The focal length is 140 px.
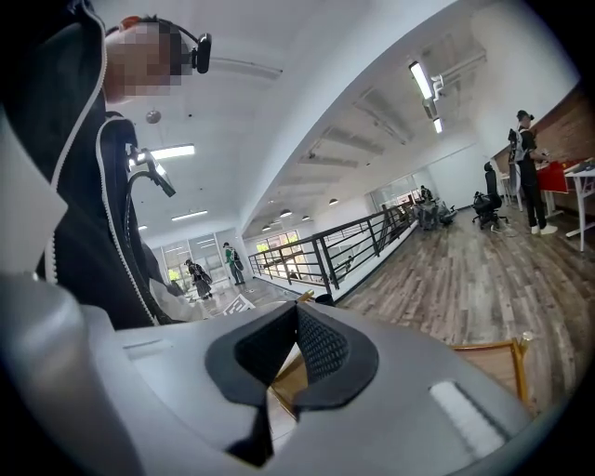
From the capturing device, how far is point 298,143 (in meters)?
1.608

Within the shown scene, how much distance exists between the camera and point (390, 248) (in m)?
3.011

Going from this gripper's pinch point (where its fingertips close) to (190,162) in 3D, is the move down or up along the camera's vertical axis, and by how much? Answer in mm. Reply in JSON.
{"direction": "up", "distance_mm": 1790}

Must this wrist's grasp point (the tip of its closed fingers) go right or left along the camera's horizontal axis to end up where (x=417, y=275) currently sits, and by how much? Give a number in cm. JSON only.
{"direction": "right", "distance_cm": 167.1}

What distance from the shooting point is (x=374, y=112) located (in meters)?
2.580

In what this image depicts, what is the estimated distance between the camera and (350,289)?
1.958 meters

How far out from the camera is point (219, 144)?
267.0 cm

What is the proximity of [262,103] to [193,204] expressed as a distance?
462.3 cm

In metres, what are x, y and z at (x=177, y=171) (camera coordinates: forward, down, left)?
(2.837, -1.590, 3.165)

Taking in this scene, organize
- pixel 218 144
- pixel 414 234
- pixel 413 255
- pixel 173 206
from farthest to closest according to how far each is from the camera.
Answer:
pixel 173 206
pixel 414 234
pixel 218 144
pixel 413 255

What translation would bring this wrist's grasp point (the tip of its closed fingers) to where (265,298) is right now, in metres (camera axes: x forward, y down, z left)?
(2.799, 1.431, 0.715)

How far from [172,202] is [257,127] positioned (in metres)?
4.160

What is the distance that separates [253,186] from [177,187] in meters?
2.590

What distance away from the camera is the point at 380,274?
2135mm

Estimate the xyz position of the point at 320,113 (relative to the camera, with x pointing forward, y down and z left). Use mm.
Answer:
(1209, -1242, -234)

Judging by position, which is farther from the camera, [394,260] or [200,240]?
[200,240]

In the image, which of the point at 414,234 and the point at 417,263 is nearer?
the point at 417,263

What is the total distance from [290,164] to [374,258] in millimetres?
2506

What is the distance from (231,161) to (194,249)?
3637mm

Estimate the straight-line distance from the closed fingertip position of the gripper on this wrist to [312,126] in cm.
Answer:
175.6

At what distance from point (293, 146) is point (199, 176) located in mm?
3328

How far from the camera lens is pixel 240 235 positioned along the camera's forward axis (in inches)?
213.93

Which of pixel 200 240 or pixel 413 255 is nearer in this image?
pixel 413 255

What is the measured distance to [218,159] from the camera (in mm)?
3116

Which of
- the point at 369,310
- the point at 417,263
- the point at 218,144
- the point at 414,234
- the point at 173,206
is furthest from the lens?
the point at 173,206

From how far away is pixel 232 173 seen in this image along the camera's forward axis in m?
3.966

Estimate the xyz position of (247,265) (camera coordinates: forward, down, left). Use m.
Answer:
(5.416, 1.346, 2.028)
